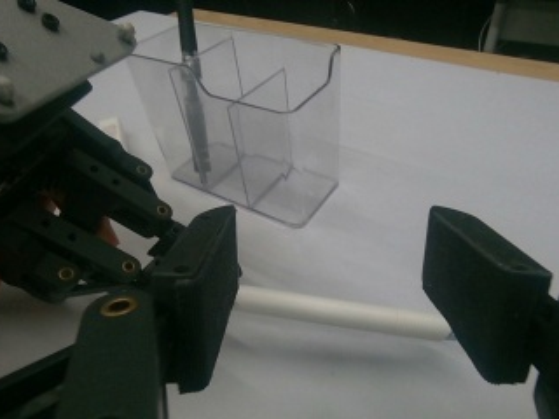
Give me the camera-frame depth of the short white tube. Close to 17.9 centimeters.
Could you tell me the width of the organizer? Close to 13.4 centimeters.
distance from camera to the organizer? I'd say 20.8 centimeters.
